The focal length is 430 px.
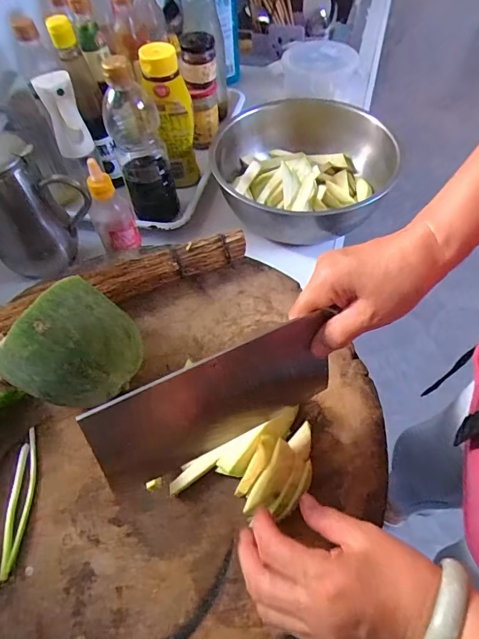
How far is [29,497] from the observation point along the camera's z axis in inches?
15.63

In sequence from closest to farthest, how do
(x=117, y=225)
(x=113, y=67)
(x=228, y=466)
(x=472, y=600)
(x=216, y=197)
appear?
(x=472, y=600)
(x=228, y=466)
(x=113, y=67)
(x=117, y=225)
(x=216, y=197)

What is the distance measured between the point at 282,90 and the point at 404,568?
873 mm

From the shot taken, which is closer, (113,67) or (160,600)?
(160,600)

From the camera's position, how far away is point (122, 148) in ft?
2.039

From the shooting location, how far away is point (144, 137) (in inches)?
25.09

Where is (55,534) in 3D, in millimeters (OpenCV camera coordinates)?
(-164, 191, 380)

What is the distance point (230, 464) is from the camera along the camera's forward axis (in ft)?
1.287

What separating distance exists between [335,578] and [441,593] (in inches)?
2.57

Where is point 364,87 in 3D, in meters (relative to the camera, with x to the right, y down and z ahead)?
(0.264, -0.490, 0.902)

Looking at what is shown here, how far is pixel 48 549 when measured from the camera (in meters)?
0.373

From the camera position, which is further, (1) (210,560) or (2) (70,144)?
(2) (70,144)

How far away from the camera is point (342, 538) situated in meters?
0.308

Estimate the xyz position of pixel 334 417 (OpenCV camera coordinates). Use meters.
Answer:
(0.096, 0.098, 0.429)

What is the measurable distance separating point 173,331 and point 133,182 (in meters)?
0.297

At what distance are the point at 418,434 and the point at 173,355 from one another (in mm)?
474

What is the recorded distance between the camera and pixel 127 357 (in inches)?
15.57

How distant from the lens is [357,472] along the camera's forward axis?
39.6 centimetres

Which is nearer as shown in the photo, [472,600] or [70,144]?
[472,600]

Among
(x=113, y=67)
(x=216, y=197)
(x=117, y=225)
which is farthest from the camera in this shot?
(x=216, y=197)

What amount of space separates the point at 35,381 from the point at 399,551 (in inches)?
12.40

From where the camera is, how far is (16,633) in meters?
0.336

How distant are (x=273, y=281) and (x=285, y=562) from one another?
0.318 meters
